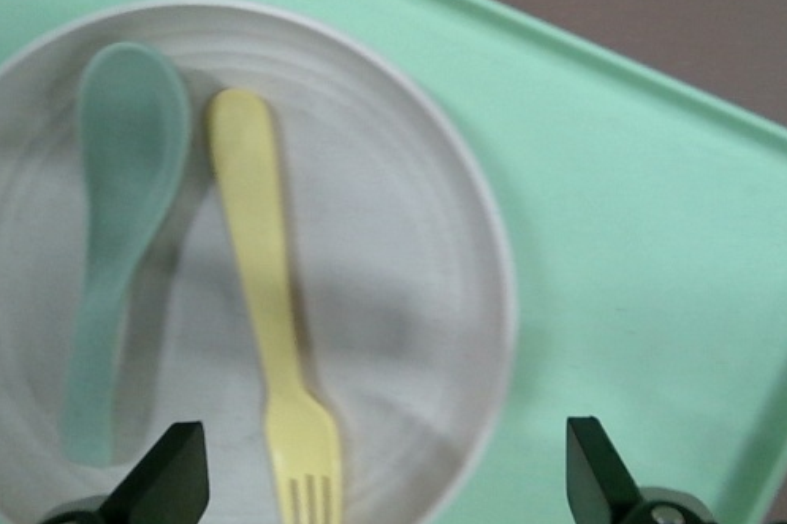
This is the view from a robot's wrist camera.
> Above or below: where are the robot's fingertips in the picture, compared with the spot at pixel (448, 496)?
The robot's fingertips appear above the spot at pixel (448, 496) in the picture.
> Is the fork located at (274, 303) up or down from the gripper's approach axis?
The gripper should go up.
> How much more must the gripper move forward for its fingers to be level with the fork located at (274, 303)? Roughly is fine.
5 cm or so.
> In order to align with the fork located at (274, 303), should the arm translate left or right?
The answer is left.
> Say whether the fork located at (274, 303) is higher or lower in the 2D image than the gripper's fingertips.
In the 2D image, the fork located at (274, 303) appears higher than the gripper's fingertips.
